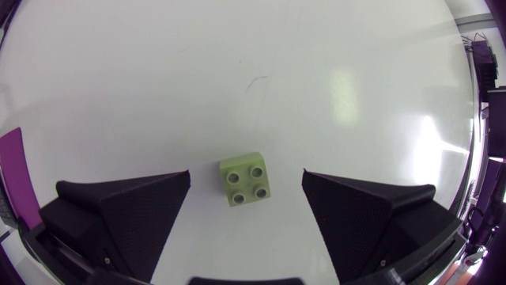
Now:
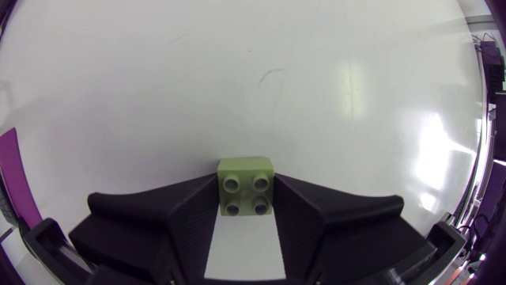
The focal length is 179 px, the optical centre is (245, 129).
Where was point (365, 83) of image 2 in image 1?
[352, 87]
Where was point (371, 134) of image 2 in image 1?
[359, 135]
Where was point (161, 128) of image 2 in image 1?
[162, 129]
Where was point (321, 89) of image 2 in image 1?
[309, 93]
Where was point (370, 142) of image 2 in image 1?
[358, 142]
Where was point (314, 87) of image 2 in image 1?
[302, 91]
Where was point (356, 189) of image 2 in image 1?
hidden
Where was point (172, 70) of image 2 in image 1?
[173, 76]
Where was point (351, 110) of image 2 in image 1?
[338, 112]
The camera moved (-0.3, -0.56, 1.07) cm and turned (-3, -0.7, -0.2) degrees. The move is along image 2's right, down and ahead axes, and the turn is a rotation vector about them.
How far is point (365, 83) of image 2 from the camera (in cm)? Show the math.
Same point in image 1: (352, 87)
Lens distortion: too large to triangulate
Depth ≈ 11.6 cm
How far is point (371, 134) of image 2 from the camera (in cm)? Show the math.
Same point in image 1: (359, 135)
Lens distortion: too large to triangulate
Depth ≈ 12.2 cm
